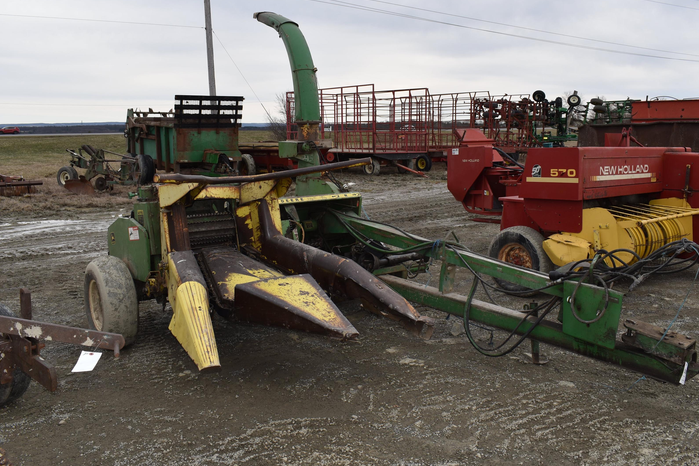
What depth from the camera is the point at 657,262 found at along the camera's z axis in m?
7.34

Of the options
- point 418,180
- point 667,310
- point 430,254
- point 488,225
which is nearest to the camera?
point 430,254

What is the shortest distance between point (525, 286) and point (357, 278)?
1.49m

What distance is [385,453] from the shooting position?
331cm

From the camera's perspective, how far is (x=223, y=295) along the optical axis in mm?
4409

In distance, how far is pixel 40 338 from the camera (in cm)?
285

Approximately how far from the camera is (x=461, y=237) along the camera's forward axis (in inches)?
407

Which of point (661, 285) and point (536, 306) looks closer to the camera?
point (536, 306)

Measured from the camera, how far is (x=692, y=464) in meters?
3.16

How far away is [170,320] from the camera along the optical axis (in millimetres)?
4778

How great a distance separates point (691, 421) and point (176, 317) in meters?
3.30

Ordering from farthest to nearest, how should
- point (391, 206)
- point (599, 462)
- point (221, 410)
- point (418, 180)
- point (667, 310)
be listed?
point (418, 180)
point (391, 206)
point (667, 310)
point (221, 410)
point (599, 462)

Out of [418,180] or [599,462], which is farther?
[418,180]

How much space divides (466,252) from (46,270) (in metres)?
6.13

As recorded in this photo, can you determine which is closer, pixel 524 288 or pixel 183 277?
pixel 183 277

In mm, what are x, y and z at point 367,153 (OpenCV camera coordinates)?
(628, -2745, 20525)

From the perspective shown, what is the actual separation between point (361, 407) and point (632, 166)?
444cm

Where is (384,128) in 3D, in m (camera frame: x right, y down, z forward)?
(1.25, -3.68, 21.13)

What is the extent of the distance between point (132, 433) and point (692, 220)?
624cm

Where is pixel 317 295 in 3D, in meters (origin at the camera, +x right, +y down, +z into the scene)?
(-0.21, 0.40, 3.88)

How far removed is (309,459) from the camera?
3275 mm

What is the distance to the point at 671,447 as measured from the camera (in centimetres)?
333

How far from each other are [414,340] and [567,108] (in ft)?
54.8
